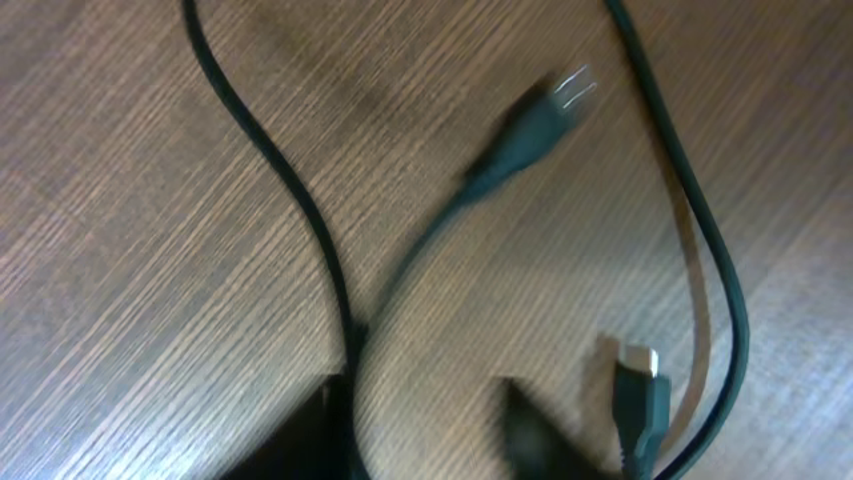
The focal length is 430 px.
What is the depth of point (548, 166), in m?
0.181
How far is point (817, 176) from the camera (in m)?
0.186
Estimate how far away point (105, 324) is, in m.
0.170
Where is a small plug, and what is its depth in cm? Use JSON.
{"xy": [641, 387], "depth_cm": 17.5}
